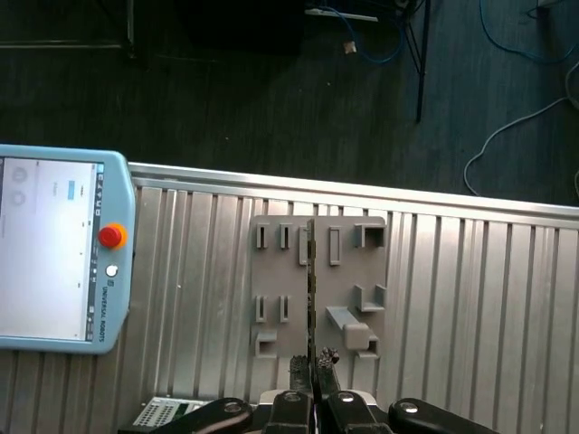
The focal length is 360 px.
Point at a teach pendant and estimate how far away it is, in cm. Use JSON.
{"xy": [53, 249], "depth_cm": 51.6}
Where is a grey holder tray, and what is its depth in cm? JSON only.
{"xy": [348, 271], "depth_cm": 55.7}
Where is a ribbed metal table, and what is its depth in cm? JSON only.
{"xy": [470, 299], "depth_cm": 57.0}
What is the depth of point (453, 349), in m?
0.566
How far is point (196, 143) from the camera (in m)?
1.365
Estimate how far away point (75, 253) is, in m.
0.516
